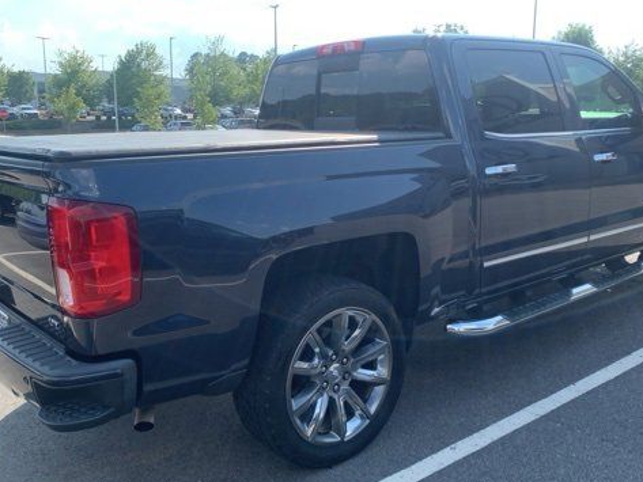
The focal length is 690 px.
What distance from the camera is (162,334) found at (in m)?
2.58

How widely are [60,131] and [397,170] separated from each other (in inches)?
2103

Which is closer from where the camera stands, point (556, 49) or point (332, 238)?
point (332, 238)

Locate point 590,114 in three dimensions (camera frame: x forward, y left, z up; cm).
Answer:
(458, -181, 85)

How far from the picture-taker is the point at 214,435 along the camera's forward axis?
3.55m

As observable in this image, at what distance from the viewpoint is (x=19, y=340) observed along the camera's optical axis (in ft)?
8.96

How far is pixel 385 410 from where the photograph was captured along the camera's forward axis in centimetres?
337

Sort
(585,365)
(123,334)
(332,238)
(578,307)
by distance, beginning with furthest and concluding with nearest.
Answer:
(578,307) → (585,365) → (332,238) → (123,334)

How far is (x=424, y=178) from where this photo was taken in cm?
335

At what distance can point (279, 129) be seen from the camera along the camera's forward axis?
489cm

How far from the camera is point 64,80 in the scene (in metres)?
56.6

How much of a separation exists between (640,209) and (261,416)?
11.0ft

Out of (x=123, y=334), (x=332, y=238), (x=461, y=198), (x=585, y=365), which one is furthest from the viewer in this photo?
(x=585, y=365)

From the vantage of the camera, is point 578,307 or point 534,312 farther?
point 578,307

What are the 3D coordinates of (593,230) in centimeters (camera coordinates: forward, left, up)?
(453, -181, 7)

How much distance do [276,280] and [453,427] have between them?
1298 mm

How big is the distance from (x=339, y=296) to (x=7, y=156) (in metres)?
1.48

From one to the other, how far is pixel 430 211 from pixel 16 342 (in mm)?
1923

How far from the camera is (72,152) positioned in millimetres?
2409

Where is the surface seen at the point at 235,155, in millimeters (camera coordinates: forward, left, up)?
(2710, 335, 336)

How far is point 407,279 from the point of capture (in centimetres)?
352

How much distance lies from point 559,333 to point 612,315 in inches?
25.4

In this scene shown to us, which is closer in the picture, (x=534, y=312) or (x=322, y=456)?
(x=322, y=456)
